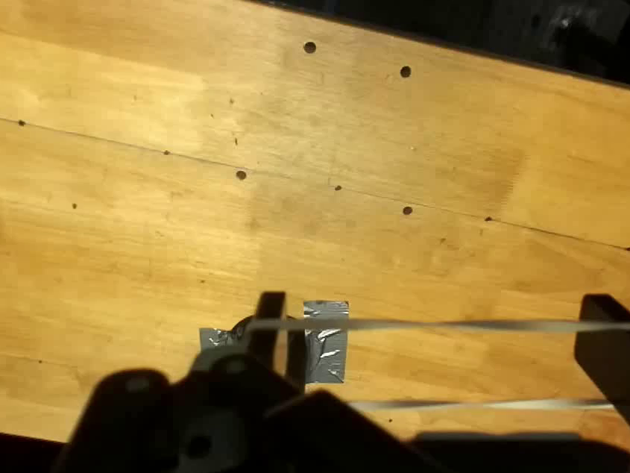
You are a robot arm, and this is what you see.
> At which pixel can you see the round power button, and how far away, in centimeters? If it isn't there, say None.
None
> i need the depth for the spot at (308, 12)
43.5 centimetres
